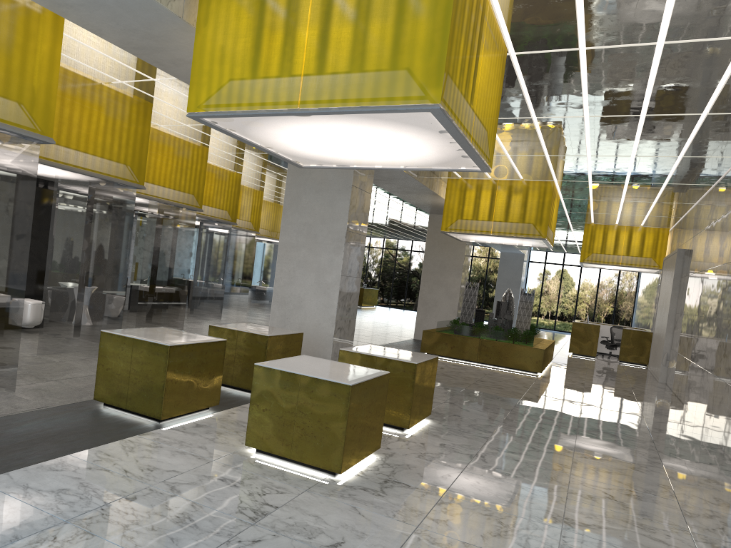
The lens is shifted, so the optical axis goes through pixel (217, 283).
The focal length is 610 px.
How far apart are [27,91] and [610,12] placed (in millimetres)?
7632

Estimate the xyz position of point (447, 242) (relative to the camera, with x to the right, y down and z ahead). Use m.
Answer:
(9.61, -1.69, 25.46)

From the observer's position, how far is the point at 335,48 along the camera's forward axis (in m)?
6.58

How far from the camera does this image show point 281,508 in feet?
20.0

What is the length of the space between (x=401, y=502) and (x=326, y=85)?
4.61 meters

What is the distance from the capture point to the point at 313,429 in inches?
284

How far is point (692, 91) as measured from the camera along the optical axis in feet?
31.5

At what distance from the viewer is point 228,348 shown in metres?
11.4

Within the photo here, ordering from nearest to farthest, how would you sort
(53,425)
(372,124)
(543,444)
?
(372,124)
(53,425)
(543,444)

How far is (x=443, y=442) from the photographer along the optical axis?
9423 millimetres

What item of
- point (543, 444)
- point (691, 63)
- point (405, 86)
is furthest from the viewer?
point (543, 444)

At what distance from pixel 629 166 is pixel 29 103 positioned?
14719 millimetres

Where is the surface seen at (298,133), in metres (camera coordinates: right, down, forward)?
(1.05, -1.95, 7.90)

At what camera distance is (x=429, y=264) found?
25.8 metres

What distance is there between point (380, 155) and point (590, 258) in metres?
23.1

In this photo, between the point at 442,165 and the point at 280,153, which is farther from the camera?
the point at 280,153

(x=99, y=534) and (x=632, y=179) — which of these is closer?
(x=99, y=534)

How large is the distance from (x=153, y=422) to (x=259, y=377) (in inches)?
76.2

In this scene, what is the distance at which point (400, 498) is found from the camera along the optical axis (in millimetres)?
6766

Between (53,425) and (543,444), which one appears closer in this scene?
(53,425)

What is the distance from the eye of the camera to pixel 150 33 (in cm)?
832

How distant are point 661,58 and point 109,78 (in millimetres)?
9507

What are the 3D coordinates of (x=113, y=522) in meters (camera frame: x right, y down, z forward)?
(-0.92, 2.10, 5.34)
